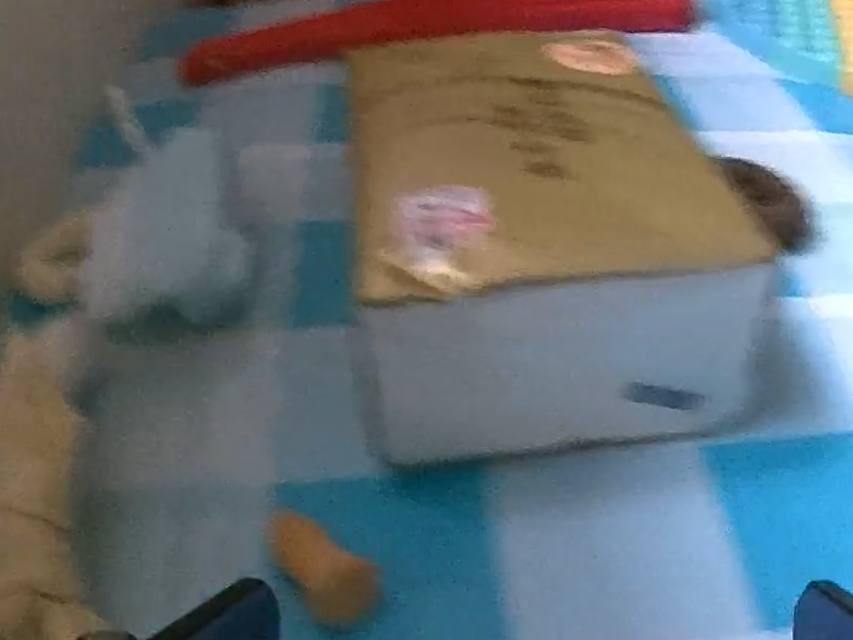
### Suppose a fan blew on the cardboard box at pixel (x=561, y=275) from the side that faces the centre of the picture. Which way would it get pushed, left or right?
Right.

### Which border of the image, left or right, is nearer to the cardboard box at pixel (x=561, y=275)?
Right.

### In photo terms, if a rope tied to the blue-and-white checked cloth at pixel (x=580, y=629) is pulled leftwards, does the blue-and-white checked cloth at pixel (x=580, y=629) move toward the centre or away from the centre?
Toward the centre.

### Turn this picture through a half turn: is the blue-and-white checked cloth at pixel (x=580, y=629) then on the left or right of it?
Left.

